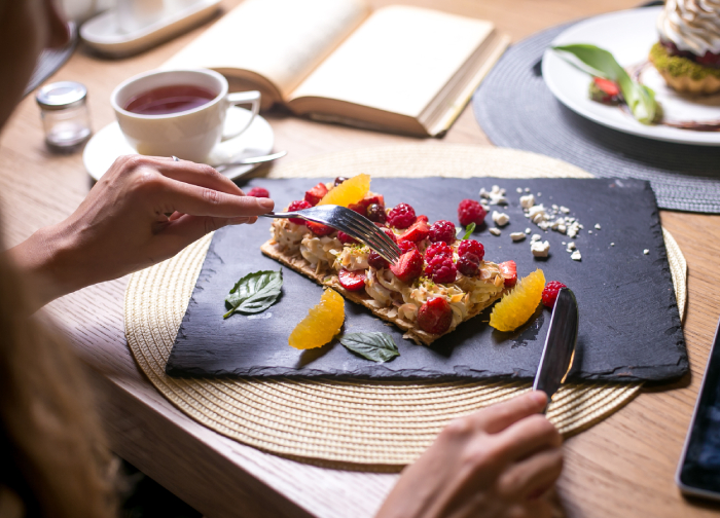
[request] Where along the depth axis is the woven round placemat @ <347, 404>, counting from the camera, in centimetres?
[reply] ~55.1cm
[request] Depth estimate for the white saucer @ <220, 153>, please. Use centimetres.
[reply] ~75.3cm
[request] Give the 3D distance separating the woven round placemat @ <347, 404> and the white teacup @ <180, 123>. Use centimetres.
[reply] ~27.2cm
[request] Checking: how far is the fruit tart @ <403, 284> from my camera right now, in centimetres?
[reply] ~59.4cm
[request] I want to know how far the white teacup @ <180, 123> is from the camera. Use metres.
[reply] ~0.692m
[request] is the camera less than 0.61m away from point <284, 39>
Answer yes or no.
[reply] no
